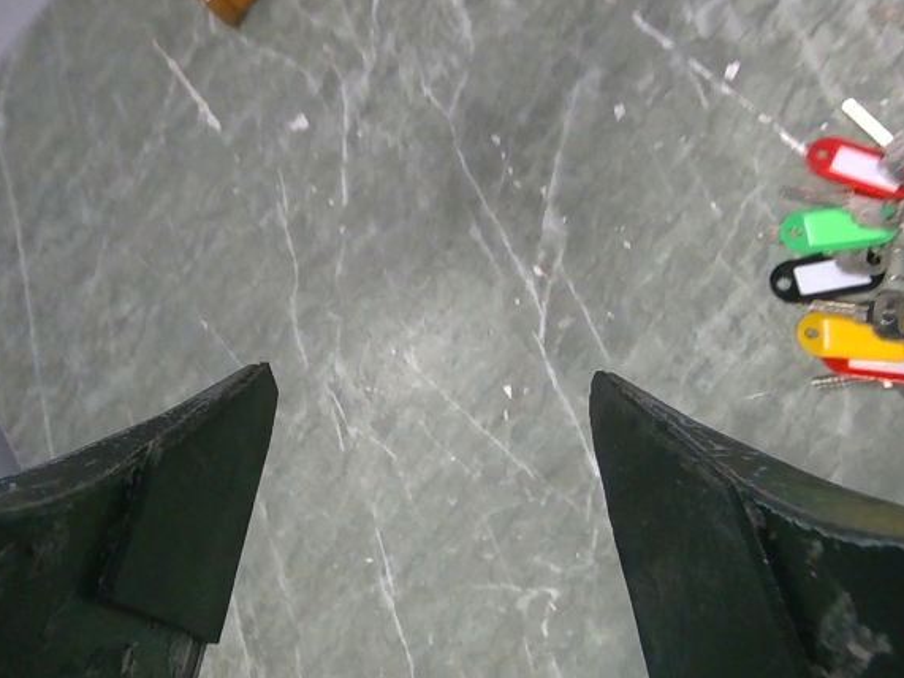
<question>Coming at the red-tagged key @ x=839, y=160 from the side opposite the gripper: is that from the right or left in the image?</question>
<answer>Right</answer>
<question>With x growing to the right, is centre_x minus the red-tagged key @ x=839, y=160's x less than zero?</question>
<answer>Yes</answer>
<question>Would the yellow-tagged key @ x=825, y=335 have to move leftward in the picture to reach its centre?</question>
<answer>Yes</answer>
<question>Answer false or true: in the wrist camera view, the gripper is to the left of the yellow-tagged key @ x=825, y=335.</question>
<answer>True</answer>
